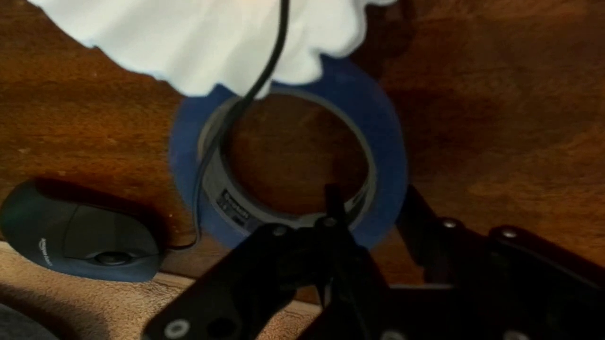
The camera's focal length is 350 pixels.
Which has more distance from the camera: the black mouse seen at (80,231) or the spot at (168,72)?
black mouse seen at (80,231)

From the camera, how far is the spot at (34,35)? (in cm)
17.4

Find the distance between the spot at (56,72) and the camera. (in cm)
18.2

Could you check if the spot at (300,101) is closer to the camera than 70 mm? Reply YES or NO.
NO.

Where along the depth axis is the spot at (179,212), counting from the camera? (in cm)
21.3

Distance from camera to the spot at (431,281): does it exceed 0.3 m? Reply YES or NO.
NO.

